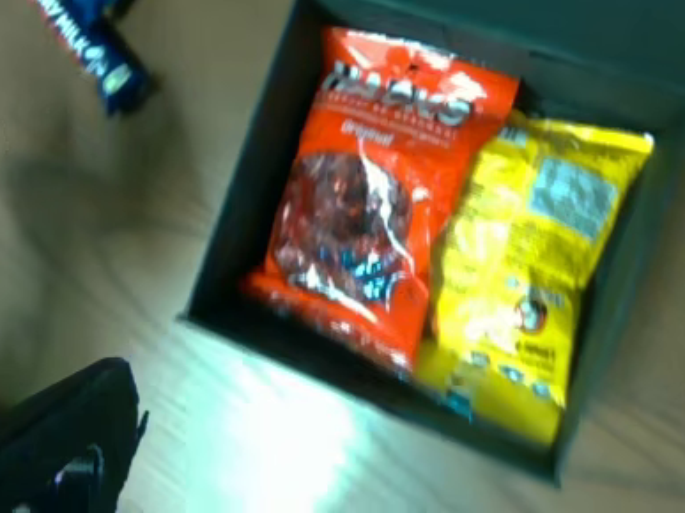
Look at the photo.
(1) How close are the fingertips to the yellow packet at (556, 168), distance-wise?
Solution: 21.7 cm
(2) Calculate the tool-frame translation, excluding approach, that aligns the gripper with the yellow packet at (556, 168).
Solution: right 7.5 cm; down 4.0 cm
